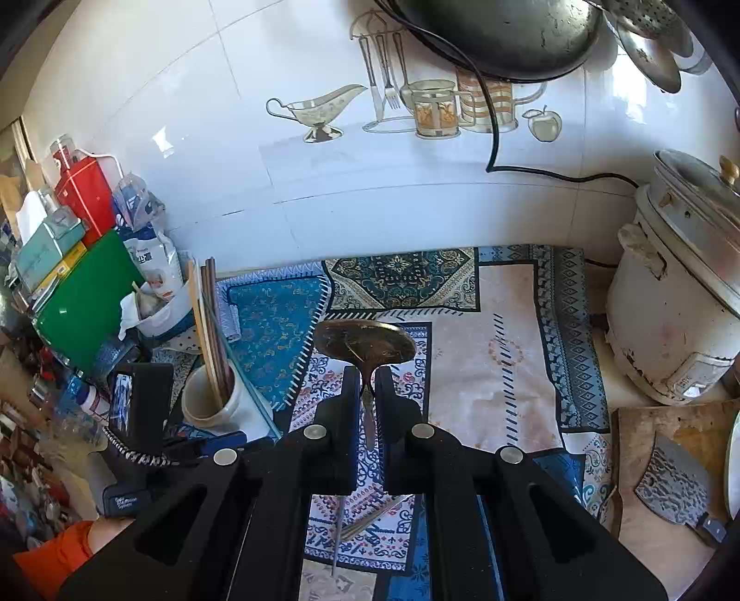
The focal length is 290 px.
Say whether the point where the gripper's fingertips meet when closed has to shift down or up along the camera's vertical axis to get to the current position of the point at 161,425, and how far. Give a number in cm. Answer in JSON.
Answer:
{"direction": "down", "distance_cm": 4.1}

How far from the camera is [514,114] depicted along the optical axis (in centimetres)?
24.6

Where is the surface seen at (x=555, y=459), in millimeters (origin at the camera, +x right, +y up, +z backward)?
(209, -166, -222)

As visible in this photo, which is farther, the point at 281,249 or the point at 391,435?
the point at 281,249

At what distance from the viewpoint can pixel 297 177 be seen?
373 mm

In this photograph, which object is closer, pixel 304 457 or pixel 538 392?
pixel 304 457

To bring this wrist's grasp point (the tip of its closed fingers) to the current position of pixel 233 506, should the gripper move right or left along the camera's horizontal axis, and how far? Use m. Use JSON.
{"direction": "left", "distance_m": 0.033}

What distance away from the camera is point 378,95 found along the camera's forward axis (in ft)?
0.883

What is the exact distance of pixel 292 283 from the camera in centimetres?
51.1

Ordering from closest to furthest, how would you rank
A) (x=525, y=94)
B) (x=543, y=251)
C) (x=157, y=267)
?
(x=525, y=94), (x=543, y=251), (x=157, y=267)

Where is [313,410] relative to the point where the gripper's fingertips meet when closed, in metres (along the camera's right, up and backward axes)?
(-0.063, -0.100, -0.221)

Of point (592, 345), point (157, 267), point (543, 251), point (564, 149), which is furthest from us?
point (157, 267)

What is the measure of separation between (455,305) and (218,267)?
0.465 metres

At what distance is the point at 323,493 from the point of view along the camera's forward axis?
6.8 centimetres

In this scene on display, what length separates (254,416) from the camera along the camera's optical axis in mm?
308

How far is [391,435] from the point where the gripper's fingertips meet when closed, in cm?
5.1

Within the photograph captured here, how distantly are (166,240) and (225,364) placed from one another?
264 mm

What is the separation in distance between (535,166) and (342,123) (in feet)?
0.833

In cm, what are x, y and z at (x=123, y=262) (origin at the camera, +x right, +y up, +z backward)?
(-53.2, 9.7, -46.7)

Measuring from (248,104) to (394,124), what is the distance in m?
0.200

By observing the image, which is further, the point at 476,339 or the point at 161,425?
the point at 476,339

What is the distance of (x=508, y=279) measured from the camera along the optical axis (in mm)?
397

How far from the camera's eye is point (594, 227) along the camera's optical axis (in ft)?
1.026

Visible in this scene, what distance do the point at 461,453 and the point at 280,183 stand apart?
1.357 feet

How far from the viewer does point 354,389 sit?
10.5 centimetres

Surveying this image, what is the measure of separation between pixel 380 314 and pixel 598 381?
0.341 meters

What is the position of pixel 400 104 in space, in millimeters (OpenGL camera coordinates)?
(46, 237, -274)
